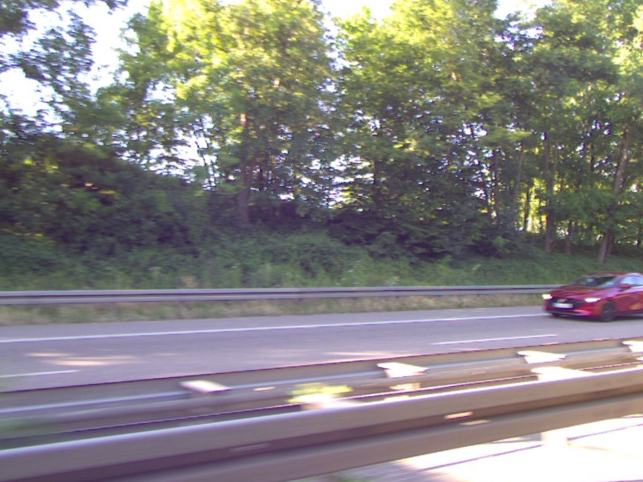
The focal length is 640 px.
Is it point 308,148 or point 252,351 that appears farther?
point 308,148

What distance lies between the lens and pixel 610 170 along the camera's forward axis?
3782 centimetres

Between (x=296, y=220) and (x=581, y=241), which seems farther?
(x=581, y=241)

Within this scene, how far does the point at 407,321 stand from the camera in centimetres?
1688

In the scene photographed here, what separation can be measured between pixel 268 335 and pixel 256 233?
11.5 metres

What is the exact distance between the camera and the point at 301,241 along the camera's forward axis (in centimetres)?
2428

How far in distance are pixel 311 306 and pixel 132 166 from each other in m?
8.35

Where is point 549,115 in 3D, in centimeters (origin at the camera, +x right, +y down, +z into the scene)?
(1128, -600, 3368)

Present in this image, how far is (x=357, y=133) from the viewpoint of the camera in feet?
91.2

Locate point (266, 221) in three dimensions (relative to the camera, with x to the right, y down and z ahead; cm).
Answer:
(-229, -76, 2607)

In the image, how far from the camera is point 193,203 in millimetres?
21915

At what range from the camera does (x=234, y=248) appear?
74.3 ft

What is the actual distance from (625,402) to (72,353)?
8.52 m

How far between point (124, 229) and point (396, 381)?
638 inches

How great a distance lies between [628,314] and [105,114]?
1724 centimetres

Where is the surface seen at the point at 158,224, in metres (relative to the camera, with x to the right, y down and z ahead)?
(-5.57, -0.54, 21.49)

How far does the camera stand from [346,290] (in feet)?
69.3

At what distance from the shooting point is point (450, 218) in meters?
29.1

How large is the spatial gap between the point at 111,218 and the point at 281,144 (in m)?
8.09

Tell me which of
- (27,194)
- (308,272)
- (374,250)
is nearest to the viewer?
(27,194)

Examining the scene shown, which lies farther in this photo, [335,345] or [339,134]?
[339,134]

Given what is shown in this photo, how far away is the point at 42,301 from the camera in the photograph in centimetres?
1550

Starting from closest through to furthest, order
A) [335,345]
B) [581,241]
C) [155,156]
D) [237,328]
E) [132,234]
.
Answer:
[335,345], [237,328], [132,234], [155,156], [581,241]
